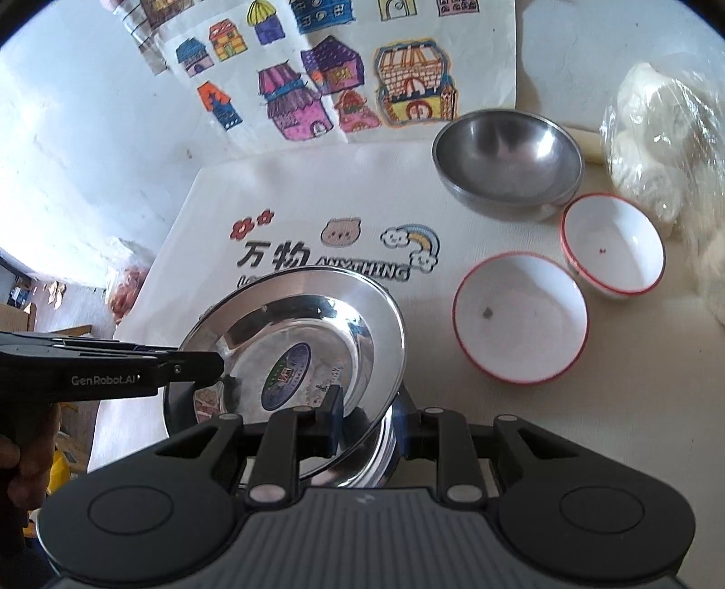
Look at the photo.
Is the point at (273, 101) located more distant from the camera compared to the point at (495, 220)? Answer in JSON.
Answer:
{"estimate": true}
Is the point at (366, 388) located more distant from the camera compared to the point at (433, 250)? Answer in JSON.
Answer:
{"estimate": false}
Is the point at (394, 541) located more distant from the camera compared to the point at (403, 34)? Answer in JSON.
Answer:
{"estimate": false}
Looking at this photo, what's the depth of the point at (424, 307)? Measure in m. Answer in JSON.
Answer:
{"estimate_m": 0.252}
